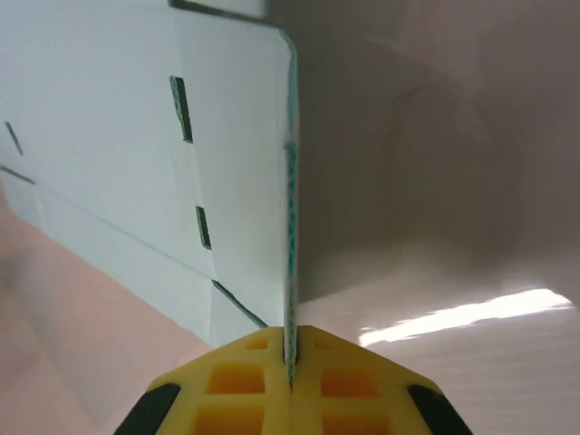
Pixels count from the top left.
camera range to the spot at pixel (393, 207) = 10.1 cm.
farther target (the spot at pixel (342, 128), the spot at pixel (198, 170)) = The spot at pixel (198, 170).
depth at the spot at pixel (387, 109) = 9.3 cm.
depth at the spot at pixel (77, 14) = 13.2 cm.
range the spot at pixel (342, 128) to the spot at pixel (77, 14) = 11.2 cm.
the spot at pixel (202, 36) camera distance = 10.6 cm.
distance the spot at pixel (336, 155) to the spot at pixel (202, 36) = 5.4 cm.
